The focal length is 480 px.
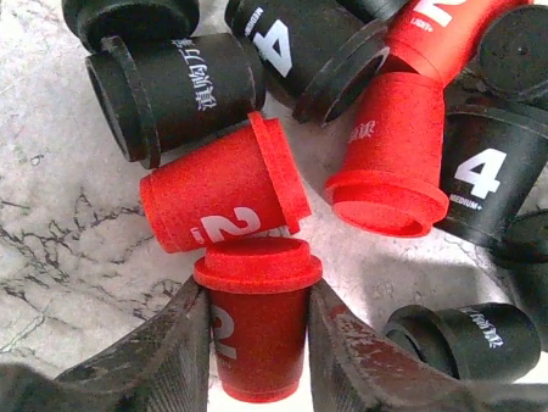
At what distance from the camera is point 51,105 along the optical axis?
145 millimetres

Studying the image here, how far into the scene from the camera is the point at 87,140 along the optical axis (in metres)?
0.15

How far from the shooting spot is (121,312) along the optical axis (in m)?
0.15

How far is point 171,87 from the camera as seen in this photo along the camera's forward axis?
0.12 meters

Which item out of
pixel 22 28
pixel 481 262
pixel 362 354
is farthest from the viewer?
pixel 481 262

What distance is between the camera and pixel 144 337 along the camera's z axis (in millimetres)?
93

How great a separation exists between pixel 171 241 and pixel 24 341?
58 millimetres

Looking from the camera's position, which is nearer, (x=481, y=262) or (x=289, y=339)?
(x=289, y=339)

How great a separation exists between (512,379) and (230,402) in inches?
3.47

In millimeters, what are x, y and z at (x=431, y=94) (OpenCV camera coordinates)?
(46, -33, 142)

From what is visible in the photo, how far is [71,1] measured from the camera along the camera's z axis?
0.12 meters

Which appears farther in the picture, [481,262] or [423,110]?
[481,262]

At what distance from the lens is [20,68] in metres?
0.14

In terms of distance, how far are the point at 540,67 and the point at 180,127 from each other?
0.321 ft

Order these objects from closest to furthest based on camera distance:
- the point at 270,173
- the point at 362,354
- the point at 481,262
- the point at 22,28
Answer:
1. the point at 362,354
2. the point at 270,173
3. the point at 22,28
4. the point at 481,262

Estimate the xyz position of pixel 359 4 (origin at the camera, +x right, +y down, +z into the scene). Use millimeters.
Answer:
(25, -58, 141)

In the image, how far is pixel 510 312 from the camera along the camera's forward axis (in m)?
0.15

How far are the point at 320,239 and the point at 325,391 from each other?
0.06 meters

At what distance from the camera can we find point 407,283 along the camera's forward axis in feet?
0.54

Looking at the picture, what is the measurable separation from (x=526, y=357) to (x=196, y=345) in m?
0.10

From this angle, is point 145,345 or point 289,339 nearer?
point 145,345

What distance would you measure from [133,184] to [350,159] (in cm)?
6.7

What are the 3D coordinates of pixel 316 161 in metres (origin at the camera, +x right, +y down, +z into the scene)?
(0.014, -0.015, 0.160)
